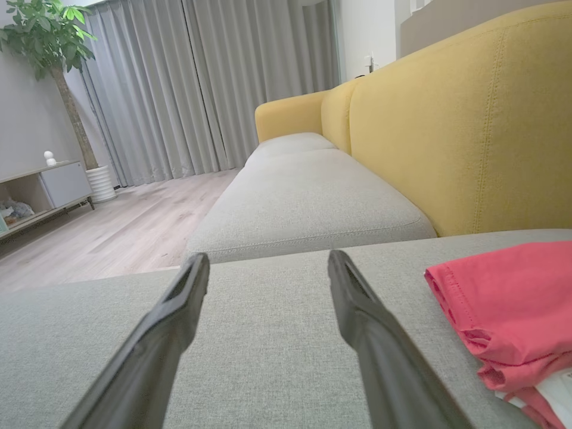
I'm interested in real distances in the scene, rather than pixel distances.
**How far is the spot at pixel 162,36 to the spot at pixel 344,44?**
77.9 inches.

**Is the camera closer to the spot at pixel 268,232 than to the spot at pixel 33,298? Reply YES or NO.**
NO.

**If you measured from the camera, would the spot at pixel 236,39 or the spot at pixel 457,261 be closer?**
The spot at pixel 457,261.

**Please report the distance between the lens and the spot at pixel 162,36.**
129.1 inches.

**From where this photo was taken, how far away is the spot at pixel 344,44?**
114.9 inches.

**How far off is the spot at pixel 565,83 from whoever took this picture?**
17.9 inches.

